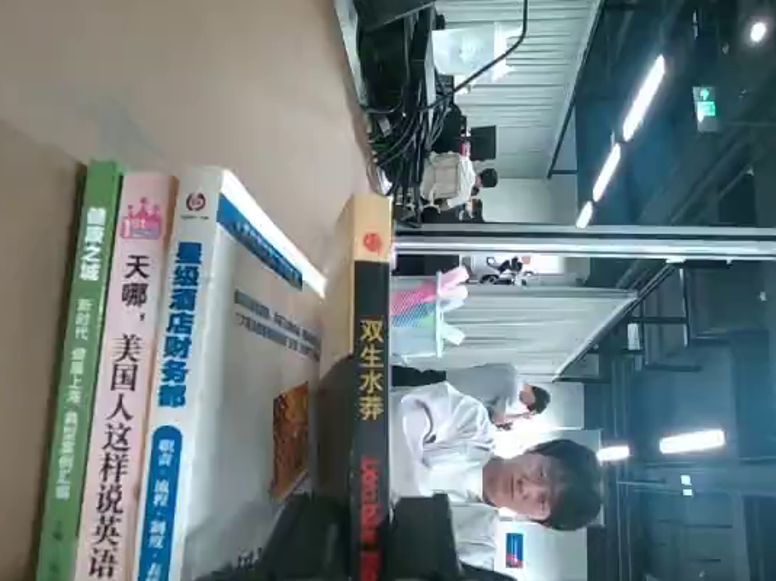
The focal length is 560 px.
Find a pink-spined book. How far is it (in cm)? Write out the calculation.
Location: (105, 548)
Edge pixels: (95, 388), (149, 394)
Apparent size = sqrt((149 - 95)^2 + (394 - 388)^2) = 54 px
True size ≈ 1.6 cm
Depth = focal length * true size / apparent size = 560 * 1.6 / 54 = 16.6 cm
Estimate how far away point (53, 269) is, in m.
0.16
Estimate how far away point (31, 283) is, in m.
0.15
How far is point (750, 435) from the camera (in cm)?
450.0
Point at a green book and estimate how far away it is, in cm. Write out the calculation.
Location: (102, 182)
Edge pixels: (58, 396), (94, 400)
Apparent size = sqrt((94 - 58)^2 + (400 - 396)^2) = 36 px
True size ≈ 1.1 cm
Depth = focal length * true size / apparent size = 560 * 1.1 / 36 = 17.1 cm
